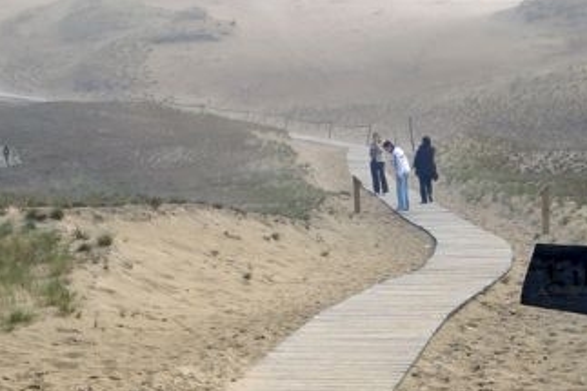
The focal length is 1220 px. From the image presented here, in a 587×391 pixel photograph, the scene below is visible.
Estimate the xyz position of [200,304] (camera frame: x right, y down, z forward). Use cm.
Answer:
(-121, 143, 1597)

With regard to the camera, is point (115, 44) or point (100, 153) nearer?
point (100, 153)

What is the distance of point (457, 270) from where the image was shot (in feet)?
60.2

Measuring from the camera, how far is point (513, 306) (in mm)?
15825

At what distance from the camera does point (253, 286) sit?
17.9 metres

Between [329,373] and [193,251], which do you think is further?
[193,251]

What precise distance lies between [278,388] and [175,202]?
11141mm

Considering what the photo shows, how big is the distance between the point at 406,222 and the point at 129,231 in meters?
8.87

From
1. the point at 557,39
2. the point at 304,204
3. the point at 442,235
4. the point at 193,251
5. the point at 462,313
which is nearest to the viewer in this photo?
the point at 462,313

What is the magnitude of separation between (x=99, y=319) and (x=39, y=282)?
4.34 feet

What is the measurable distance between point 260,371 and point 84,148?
29.3 meters

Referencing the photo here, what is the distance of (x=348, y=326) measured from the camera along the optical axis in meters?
13.6

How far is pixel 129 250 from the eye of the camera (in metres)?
17.3

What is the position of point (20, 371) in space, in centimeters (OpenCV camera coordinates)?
(-254, 164, 1140)

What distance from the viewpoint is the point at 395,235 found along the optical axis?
2429cm

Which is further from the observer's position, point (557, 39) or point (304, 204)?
point (557, 39)

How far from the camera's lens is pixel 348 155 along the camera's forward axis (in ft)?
140

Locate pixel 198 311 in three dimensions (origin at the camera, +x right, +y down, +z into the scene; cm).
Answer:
(-120, 148, 1548)

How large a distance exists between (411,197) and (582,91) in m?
27.4

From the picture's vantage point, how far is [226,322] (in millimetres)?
14733

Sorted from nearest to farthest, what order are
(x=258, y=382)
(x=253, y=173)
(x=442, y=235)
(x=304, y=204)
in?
(x=258, y=382), (x=442, y=235), (x=304, y=204), (x=253, y=173)

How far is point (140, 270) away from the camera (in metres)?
16.7

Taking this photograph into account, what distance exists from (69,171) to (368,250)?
585 inches
